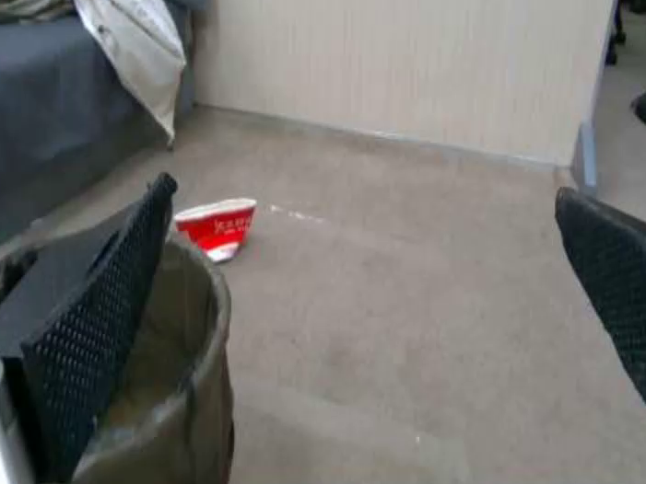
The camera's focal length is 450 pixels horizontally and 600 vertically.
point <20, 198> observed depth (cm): 94.4
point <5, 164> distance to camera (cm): 87.0
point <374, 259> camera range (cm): 94.4
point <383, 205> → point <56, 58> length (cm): 76.4
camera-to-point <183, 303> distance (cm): 51.2
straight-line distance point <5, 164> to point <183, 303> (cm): 60.3
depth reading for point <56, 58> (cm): 94.6
